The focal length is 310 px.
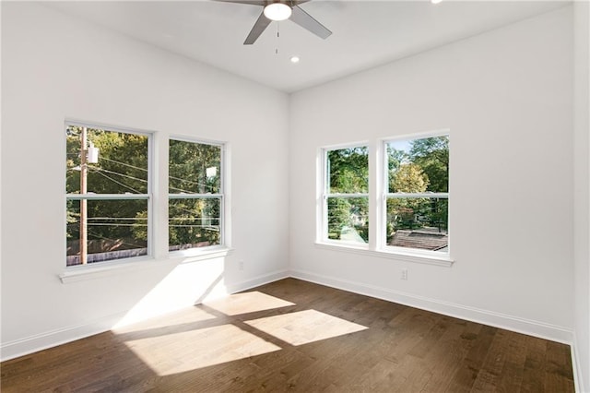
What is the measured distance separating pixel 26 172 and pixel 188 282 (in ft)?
6.55

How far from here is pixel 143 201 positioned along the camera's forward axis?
358 cm

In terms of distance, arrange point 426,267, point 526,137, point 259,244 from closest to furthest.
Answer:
point 526,137 → point 426,267 → point 259,244

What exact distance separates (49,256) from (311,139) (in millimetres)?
3574

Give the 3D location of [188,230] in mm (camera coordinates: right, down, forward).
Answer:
(-1378, 436, 3980)

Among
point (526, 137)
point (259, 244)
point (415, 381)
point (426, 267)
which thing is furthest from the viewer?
point (259, 244)

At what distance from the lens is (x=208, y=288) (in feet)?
13.3

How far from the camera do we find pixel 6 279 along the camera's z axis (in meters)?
2.58

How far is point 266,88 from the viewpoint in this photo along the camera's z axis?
482 cm

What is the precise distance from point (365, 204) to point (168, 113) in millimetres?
2854

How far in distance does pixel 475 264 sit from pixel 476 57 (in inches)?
87.9

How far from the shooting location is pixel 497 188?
3186 millimetres

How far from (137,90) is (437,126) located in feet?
11.2

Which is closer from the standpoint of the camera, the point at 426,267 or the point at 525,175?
the point at 525,175

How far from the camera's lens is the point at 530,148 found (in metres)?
3.00

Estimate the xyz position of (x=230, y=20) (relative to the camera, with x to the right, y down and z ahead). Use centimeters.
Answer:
(-64, -172, 301)

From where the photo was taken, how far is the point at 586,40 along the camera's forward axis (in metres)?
1.94

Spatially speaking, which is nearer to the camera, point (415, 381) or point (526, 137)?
point (415, 381)

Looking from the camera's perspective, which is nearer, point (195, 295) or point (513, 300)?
point (513, 300)

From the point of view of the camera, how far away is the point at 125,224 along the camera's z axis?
11.3 feet

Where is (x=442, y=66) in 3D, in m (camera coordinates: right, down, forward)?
(1.70, -1.50, 3.56)

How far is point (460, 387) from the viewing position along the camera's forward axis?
2215 millimetres

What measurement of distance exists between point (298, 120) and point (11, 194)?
3715 millimetres
